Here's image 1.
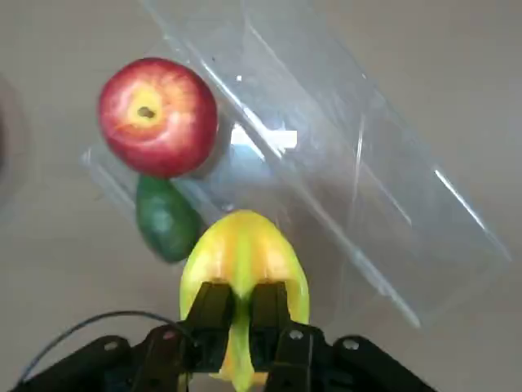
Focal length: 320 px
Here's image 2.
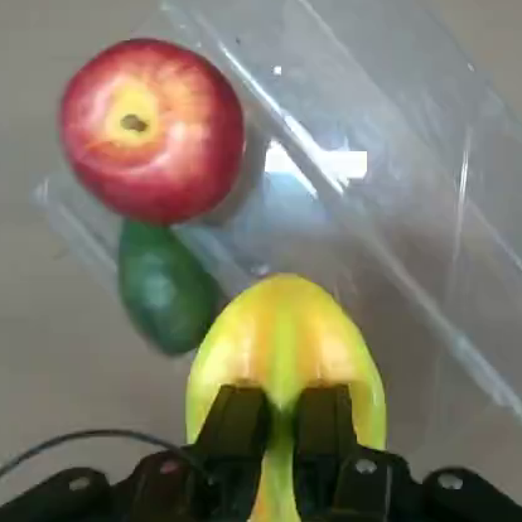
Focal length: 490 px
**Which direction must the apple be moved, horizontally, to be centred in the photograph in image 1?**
right

